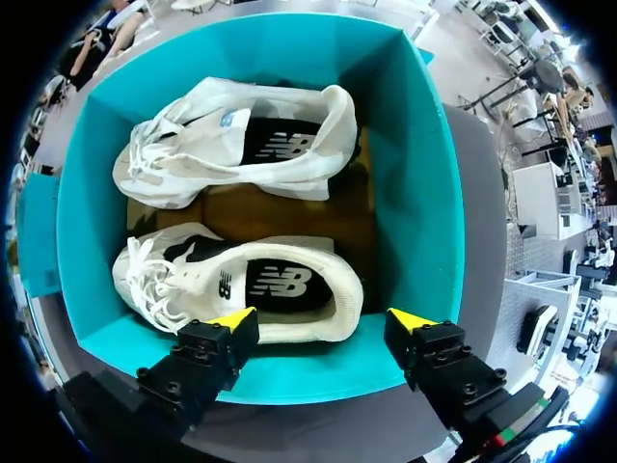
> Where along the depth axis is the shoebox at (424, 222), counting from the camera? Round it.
14 cm
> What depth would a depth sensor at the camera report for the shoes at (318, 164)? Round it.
14 cm
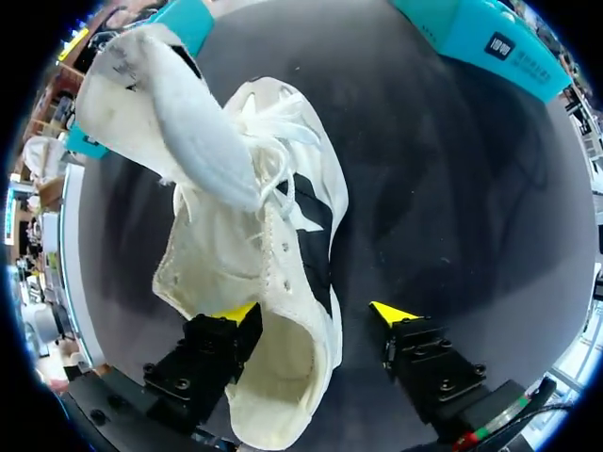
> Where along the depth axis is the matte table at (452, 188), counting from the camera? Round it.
16 cm
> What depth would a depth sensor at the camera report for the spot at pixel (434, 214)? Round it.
16 cm
